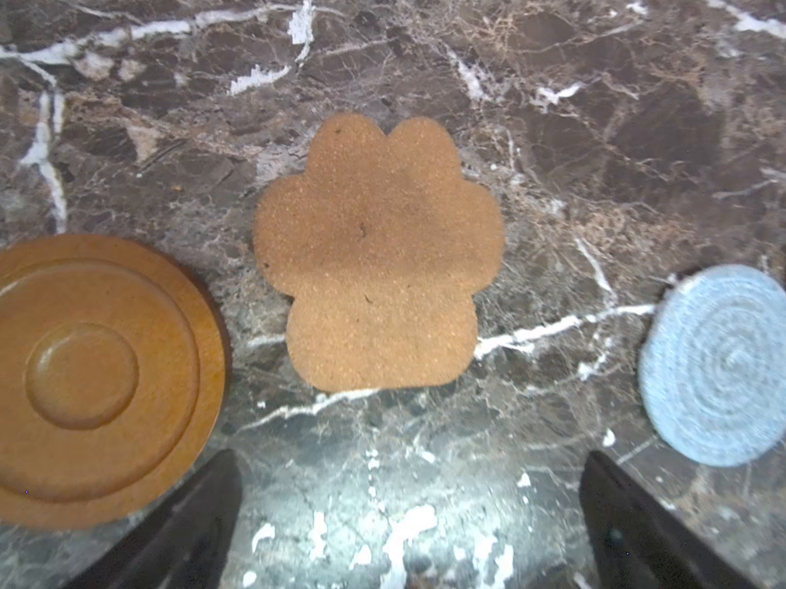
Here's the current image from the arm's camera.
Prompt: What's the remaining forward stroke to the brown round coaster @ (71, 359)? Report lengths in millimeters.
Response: Roughly 57 millimeters

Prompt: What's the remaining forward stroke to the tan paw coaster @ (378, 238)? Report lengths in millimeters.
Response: Roughly 98 millimeters

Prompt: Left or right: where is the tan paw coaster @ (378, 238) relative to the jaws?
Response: Left

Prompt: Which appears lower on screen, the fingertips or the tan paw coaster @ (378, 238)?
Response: The fingertips

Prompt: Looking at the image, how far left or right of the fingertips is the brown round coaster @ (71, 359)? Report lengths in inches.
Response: Left by 5.3 inches

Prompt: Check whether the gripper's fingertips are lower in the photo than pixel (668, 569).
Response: No

